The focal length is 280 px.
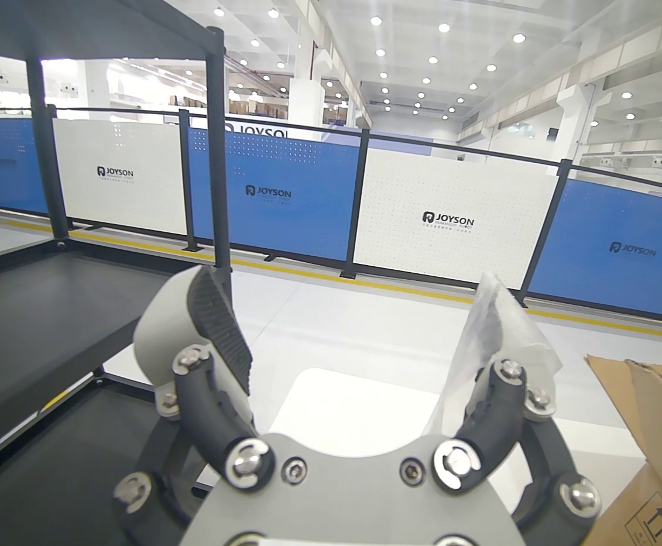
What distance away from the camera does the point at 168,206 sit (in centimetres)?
255.3

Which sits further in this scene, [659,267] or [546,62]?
[546,62]

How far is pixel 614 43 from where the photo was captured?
329.6 centimetres

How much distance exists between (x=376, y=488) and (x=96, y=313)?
15.55 inches

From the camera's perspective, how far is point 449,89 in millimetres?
5880

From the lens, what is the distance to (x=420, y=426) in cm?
39.3

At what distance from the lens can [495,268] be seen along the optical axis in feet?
7.164

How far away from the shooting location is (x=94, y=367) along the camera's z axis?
283 mm

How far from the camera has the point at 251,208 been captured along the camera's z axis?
240.1cm

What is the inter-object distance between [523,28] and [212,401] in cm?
646.9

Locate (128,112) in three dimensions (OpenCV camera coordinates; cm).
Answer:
(-171.0, -135.2, 238.6)

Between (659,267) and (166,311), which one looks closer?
(166,311)

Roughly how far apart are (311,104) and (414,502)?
5926 millimetres

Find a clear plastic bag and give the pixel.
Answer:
[498, 329]

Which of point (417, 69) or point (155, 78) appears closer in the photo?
point (155, 78)

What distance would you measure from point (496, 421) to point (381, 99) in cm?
768.0

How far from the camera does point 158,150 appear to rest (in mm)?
2391

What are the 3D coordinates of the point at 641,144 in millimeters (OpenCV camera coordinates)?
(5308, -2218, 3983)
